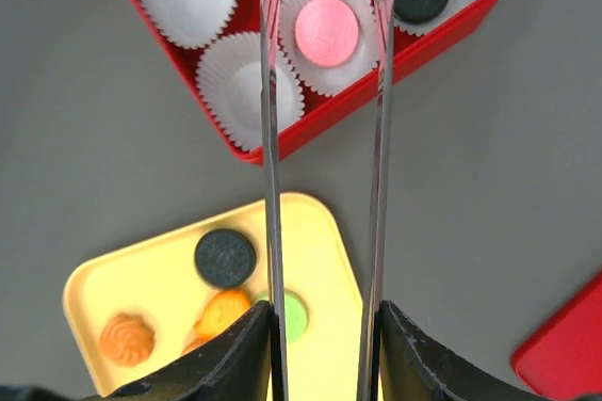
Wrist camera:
The approach depth from the fingertips to the yellow tray at (149,279) is about 112 mm.
The approach depth from the fingertips to the red box at (415,51) is about 175 mm.
Measured against the orange cookie at (230,304) and the pink cookie at (327,27), the gripper tips sit closer to the orange cookie.
Looking down the gripper's axis, the fingertips are behind the black cookie at (225,254) by 119 mm.
